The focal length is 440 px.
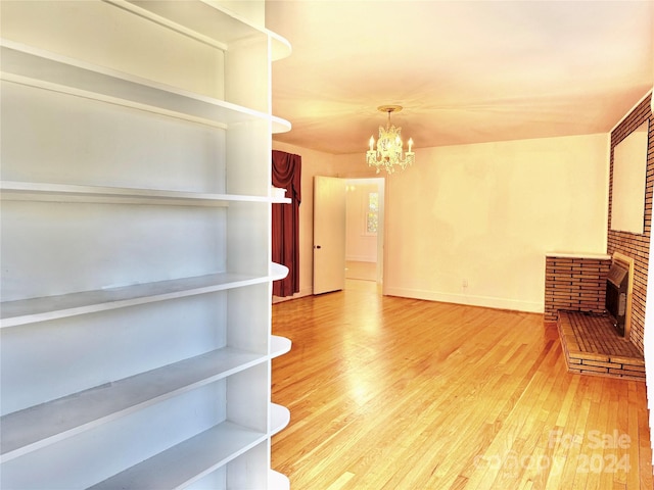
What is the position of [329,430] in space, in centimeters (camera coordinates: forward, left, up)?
(277, -2, -116)

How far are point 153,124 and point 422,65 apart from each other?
7.11 feet

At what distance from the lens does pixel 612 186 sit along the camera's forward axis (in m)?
5.30

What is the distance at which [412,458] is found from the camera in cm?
246

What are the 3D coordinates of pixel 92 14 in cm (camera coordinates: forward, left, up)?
(152, 81, 80)

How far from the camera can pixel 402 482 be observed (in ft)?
7.35

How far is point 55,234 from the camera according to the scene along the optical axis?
4.79 ft

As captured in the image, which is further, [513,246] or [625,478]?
[513,246]

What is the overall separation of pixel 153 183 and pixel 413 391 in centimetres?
251

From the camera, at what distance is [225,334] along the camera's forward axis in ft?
6.82

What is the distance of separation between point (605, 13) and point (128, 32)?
94.7 inches

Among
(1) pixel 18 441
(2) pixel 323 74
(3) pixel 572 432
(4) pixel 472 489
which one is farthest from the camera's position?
(2) pixel 323 74

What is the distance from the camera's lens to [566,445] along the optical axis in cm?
260

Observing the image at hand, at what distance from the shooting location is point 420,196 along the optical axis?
276 inches

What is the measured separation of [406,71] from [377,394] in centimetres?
245

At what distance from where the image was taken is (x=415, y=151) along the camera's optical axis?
6977mm

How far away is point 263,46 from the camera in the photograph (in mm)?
1888

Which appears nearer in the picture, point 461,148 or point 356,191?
point 461,148

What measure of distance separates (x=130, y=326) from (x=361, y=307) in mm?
4942

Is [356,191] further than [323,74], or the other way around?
[356,191]

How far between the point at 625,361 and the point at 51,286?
4110 mm

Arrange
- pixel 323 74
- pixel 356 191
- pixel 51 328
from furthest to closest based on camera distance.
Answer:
pixel 356 191 > pixel 323 74 > pixel 51 328

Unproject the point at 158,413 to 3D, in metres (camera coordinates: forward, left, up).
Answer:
(1.81, 0.69, -0.69)
